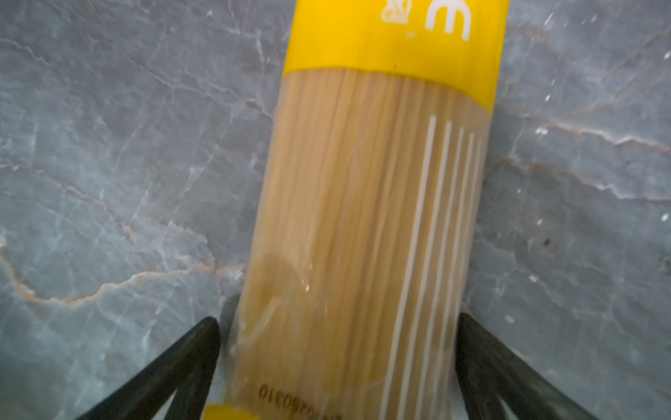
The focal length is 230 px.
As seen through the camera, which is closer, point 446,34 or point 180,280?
point 446,34

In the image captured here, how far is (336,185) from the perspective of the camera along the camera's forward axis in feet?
0.241

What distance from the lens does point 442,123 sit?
0.076 metres

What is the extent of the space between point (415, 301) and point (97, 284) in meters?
0.131

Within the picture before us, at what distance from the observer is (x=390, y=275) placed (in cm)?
7.0

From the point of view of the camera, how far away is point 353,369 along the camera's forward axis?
0.069 m

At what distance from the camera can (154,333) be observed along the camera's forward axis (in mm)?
99

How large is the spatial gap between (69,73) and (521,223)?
215mm

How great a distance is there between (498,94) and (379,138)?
2.82 inches

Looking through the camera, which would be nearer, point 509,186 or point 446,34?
point 446,34

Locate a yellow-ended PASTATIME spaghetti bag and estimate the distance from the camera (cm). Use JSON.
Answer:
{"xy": [366, 217], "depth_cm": 7.1}

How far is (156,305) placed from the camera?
0.328ft

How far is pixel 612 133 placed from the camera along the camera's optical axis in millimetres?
102

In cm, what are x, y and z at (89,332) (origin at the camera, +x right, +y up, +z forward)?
(-10.5, -5.2, 10.0)

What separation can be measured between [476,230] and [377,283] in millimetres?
57

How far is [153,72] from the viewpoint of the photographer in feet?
0.358

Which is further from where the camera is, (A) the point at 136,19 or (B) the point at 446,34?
(A) the point at 136,19

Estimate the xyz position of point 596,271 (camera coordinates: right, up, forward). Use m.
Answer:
(0.109, -0.028, 0.098)
